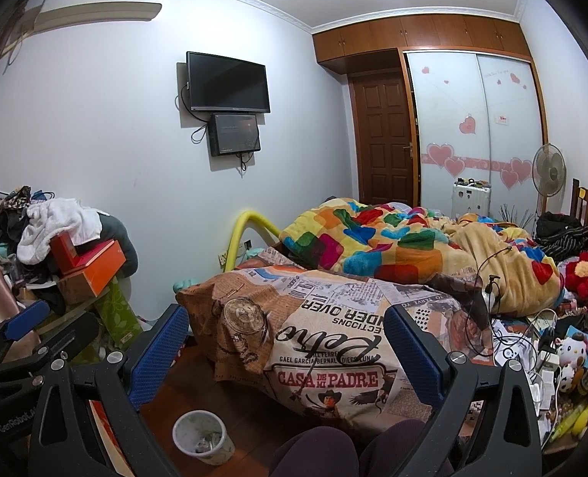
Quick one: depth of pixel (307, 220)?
The depth is 48.0in.
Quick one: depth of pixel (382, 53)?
The depth is 72.3in.
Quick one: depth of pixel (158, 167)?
The depth is 45.3in.
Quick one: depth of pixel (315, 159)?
The depth is 95.0in.
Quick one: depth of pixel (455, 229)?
The depth is 41.0in.
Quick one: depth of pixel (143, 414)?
The depth is 26.5in.
